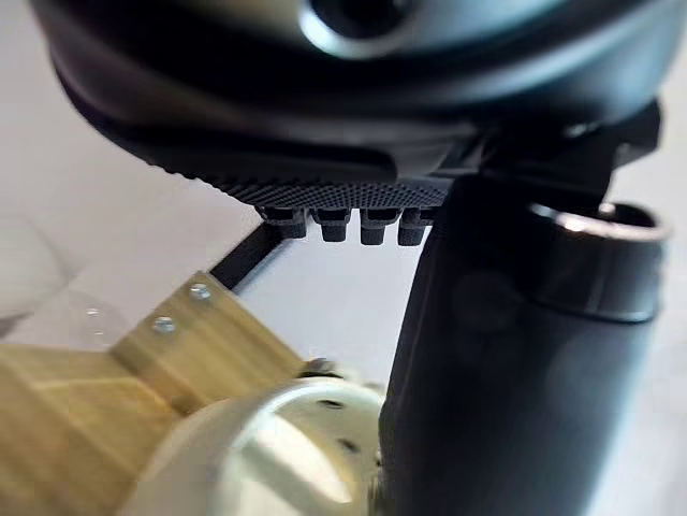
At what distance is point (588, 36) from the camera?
0.03 meters

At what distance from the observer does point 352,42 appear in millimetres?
35

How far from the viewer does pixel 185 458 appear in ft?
0.35

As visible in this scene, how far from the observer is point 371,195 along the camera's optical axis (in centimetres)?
6.3

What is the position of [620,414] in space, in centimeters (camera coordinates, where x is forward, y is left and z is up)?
(4.6, -3.9, -2.1)

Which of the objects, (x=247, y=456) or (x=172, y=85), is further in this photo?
(x=247, y=456)

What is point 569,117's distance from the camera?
39 millimetres

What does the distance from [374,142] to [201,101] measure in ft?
0.07

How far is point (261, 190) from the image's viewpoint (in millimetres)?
66

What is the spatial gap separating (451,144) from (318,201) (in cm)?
3.4

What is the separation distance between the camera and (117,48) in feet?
0.11

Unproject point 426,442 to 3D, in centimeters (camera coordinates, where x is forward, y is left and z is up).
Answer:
(5.0, -1.1, -2.6)

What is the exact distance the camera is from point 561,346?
0.04m

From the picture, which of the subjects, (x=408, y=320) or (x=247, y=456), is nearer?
(x=408, y=320)

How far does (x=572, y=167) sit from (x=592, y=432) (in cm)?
3.6

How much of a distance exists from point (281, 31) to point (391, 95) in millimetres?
14

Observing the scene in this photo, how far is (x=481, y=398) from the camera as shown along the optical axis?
0.04 metres

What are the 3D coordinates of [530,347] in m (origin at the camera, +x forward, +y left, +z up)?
(0.043, -0.023, -0.010)

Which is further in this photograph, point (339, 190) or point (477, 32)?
point (339, 190)

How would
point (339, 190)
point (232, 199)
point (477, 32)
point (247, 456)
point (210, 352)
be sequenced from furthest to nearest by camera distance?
point (232, 199), point (210, 352), point (247, 456), point (339, 190), point (477, 32)

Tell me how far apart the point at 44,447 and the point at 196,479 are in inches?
2.18

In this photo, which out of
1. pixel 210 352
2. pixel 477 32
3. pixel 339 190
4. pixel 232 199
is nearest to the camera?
pixel 477 32

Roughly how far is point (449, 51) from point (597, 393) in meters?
0.05
